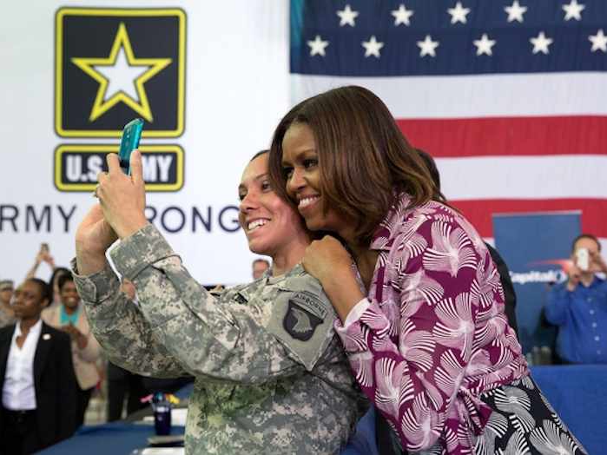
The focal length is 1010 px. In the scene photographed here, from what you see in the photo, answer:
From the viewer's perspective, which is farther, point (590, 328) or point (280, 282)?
point (590, 328)

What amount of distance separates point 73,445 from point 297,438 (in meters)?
1.83

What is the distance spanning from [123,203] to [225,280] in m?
7.76

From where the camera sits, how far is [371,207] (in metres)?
1.65

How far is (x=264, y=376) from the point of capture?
1576 mm

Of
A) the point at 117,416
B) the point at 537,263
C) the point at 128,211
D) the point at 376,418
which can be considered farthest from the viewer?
the point at 537,263

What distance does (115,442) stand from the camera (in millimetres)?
3400

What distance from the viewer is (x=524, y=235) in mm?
8871

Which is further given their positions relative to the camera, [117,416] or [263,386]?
[117,416]

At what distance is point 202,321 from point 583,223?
7862 mm

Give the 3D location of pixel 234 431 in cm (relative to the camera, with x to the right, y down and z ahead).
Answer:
(-12, 34, 168)

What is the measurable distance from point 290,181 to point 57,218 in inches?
320

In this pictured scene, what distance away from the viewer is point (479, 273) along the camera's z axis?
5.31ft

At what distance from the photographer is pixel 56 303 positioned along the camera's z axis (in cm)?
901

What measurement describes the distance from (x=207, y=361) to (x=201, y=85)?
8.20 metres

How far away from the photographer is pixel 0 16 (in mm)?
9692

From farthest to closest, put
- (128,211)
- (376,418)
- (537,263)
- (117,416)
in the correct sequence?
(537,263) > (117,416) > (376,418) > (128,211)

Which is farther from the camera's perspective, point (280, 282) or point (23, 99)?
point (23, 99)

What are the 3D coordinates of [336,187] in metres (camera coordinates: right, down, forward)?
(0.05, -0.07, 1.65)

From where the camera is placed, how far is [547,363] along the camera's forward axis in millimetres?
8424

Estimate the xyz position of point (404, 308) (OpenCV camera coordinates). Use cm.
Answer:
(16, 13, 158)

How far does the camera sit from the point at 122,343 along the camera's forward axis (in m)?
1.84

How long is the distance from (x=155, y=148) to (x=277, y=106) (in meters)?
1.21
